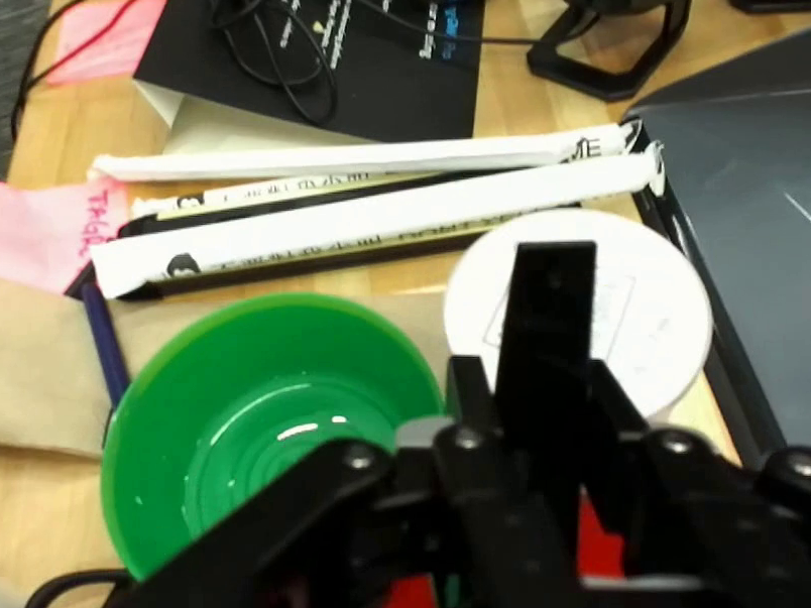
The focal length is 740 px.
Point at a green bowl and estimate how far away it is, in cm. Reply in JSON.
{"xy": [293, 373], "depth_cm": 30.4}
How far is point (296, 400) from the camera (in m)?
0.302
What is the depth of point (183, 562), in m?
0.094
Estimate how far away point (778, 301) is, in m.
0.306
